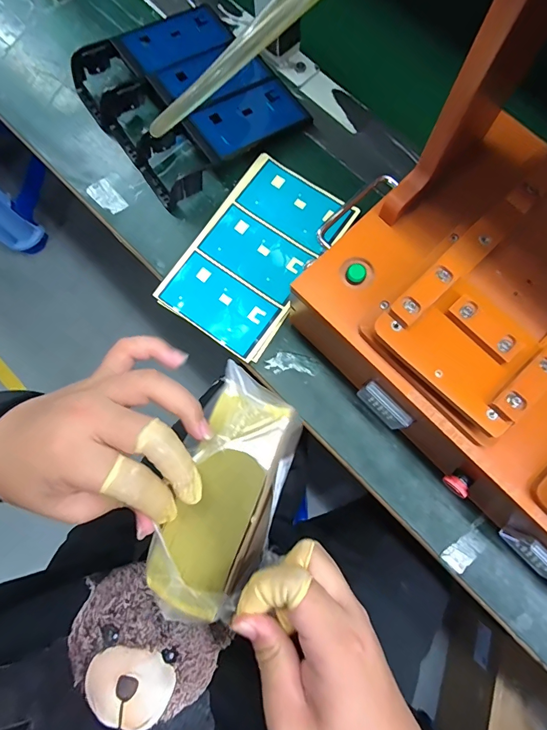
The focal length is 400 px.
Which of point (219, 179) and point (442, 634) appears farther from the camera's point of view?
point (442, 634)

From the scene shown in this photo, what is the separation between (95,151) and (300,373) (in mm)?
399

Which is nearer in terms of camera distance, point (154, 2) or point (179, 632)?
point (179, 632)

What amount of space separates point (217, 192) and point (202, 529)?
0.41m

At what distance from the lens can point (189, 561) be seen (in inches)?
10.00

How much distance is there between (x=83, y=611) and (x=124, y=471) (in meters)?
0.15

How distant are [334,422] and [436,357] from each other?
171mm

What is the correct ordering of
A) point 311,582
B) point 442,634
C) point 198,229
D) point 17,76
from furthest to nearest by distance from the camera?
point 442,634, point 17,76, point 198,229, point 311,582

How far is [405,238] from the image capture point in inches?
13.43

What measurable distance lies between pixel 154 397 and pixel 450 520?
34.2cm

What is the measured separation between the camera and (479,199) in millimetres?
343

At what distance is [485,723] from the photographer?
81.8 centimetres

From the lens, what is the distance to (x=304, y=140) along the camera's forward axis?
0.51 metres

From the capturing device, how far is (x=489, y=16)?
0.21m

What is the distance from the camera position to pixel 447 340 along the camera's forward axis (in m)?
0.29

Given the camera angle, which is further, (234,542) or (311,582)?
(234,542)

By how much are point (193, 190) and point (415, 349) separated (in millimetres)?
353

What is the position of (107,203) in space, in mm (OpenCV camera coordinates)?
(-211, -205, 502)

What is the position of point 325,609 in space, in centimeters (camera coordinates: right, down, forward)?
(2.7, 12.9, 20.9)

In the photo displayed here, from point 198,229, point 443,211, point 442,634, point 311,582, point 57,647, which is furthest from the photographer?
point 442,634

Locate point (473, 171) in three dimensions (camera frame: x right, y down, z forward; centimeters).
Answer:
(17.7, -17.1, 35.0)

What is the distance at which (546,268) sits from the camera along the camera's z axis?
30.5cm

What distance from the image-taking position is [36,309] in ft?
5.12
